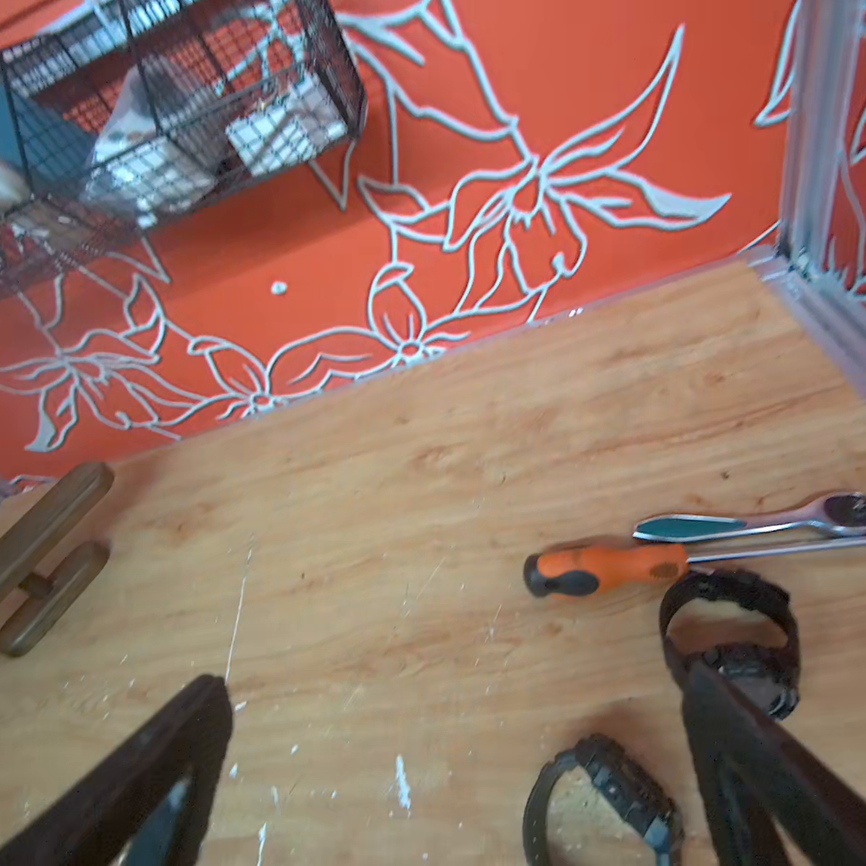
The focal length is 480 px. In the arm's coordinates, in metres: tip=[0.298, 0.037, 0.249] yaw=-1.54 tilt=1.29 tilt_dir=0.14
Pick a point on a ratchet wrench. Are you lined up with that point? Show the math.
Ratchet wrench: pixel (832, 517)
Going straight down, the gripper lands at: (621, 863)
Offset right in the image ≈ 0.171 m
Offset up in the image ≈ 0.155 m
Image right, in the arm's axes = (cos(yaw), sin(yaw)) = (cos(-1.54), sin(-1.54)) = (0.031, -1.000)
Image up, in the arm's axes = (-sin(yaw), cos(yaw)) = (1.000, 0.031)
Move = offset right × image right + offset up × image up = 0.171 × (0.031, -1.000) + 0.155 × (1.000, 0.031) = (0.160, -0.166) m
Target = tip + move = (0.298, 0.037) + (0.160, -0.166) = (0.458, -0.129) m
Distance to move = √(0.160² + (-0.166)²) = 0.231 m
Lined up (within 0.02 m)? 0.231 ≥ 0.02, so no
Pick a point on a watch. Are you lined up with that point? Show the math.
Watch: pixel (756, 675)
Going straight down, the gripper lands at: (621, 863)
Offset right in the image ≈ 0.087 m
Offset up in the image ≈ 0.061 m
Image right, in the arm's axes = (cos(yaw), sin(yaw)) = (cos(-1.54), sin(-1.54)) = (0.031, -1.000)
Image up, in the arm's axes = (-sin(yaw), cos(yaw)) = (1.000, 0.031)
Move = offset right × image right + offset up × image up = 0.087 × (0.031, -1.000) + 0.061 × (1.000, 0.031) = (0.064, -0.085) m
Target = tip + move = (0.298, 0.037) + (0.064, -0.085) = (0.362, -0.048) m
Distance to move = √(0.064² + (-0.085)²) = 0.106 m
Lined up (within 0.02 m)? 0.106 ≥ 0.02, so no
